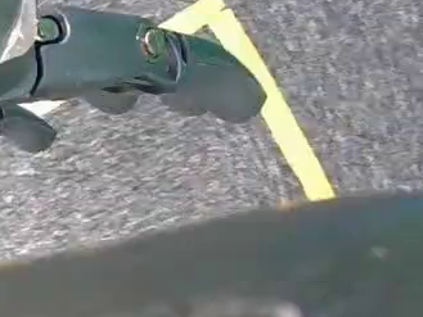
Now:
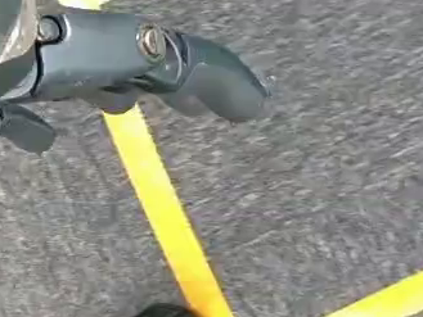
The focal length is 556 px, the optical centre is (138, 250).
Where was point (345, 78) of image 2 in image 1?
[388, 125]
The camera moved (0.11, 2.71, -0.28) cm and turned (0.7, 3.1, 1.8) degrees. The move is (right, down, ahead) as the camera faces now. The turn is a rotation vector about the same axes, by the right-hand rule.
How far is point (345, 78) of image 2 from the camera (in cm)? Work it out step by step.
Match in image 1: (388, 125)
Lens distortion: small
Corrected for the turn = (388, 125) rotated by (-0.7, -3.1, -1.8) degrees = (348, 128)
Parallax in y = 128 - 78 = 50 px
Pixels from centre = 128 - 250 = -122 px
Depth = (focal length * move down - pixels from centre * move ahead) / parallax = (556 * 2.71 - (-122) * (-0.28)) / 50 = (1506.76 - 34.16) / 50 = 1472.6 / 50 = 29.5 cm
